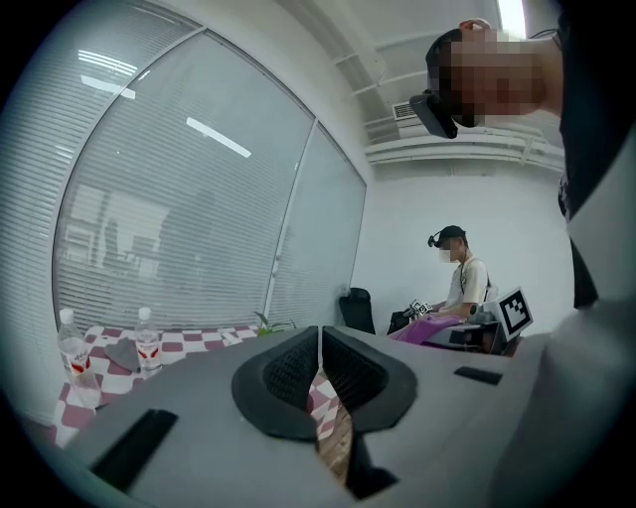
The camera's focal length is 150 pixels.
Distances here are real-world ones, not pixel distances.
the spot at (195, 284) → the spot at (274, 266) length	45.1 centimetres.
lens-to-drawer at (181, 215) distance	Not found.
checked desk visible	Yes.
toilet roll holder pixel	Not in this picture.
